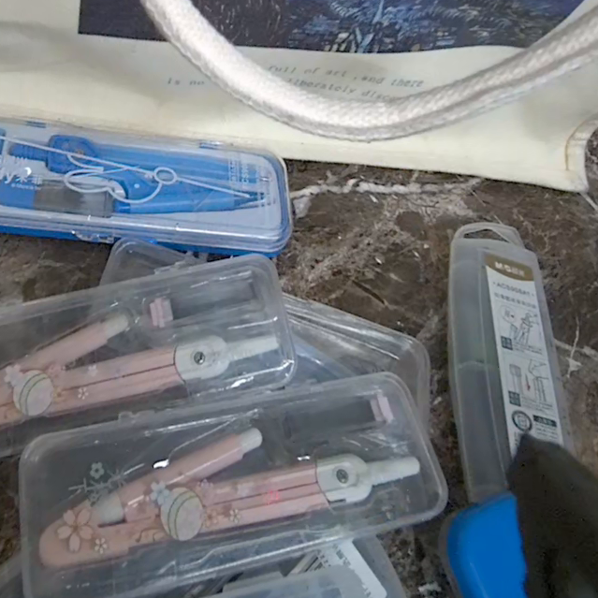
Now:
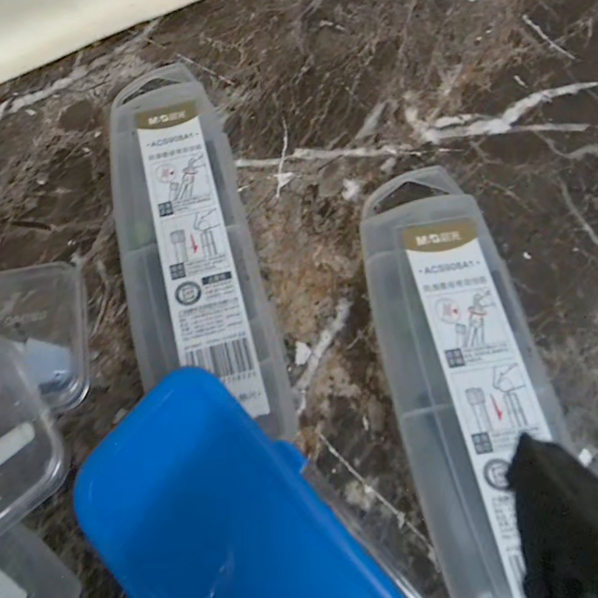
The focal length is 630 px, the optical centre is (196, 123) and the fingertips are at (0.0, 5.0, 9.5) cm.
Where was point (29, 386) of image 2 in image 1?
[416, 430]
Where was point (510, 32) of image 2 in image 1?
out of view
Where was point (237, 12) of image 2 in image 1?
[544, 207]
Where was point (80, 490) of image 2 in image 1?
[461, 539]
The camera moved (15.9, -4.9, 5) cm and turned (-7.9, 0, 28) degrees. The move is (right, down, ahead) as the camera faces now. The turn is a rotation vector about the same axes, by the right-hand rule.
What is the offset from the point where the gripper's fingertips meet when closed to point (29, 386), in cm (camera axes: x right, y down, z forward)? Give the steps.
Same point in image 1: (416, 430)
Lens distortion: small
Without the rotation = (416, 430) rotated by (7.9, 0, -28) degrees = (500, 202)
Disparity in x = 500 − 29 = 471 px
Pixels from centre = 500 − 196 = 304 px
Depth = (focal length × move right − pixels from centre × move ahead) / disparity = (630 × 15.9 − 304 × 5) / 471 = (10017 − 1520) / 471 = 8497 / 471 = 18.0 cm
Right of the camera ≈ -4.8 cm
Down from the camera ≈ 7.1 cm
From the fingertips = (right, down, depth) − fingertips = (-4.8, 7.1, 18.0) − (0.0, 5.0, 9.5) = (-4.8, 2.1, 8.5) cm
Would closing now pinch that exact spot? no
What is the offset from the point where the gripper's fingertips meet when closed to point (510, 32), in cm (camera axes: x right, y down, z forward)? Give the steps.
Same point in image 1: out of view, so can't triangulate
Depth by eye ≈ 27.4 cm
Right of the camera ≈ 13.7 cm
Down from the camera ≈ -3.7 cm
From the fingertips = (right, down, depth) − fingertips = (13.7, -3.7, 27.4) − (0.0, 5.0, 9.5) = (13.7, -8.7, 17.9) cm
Would closing now pinch that exact spot? no
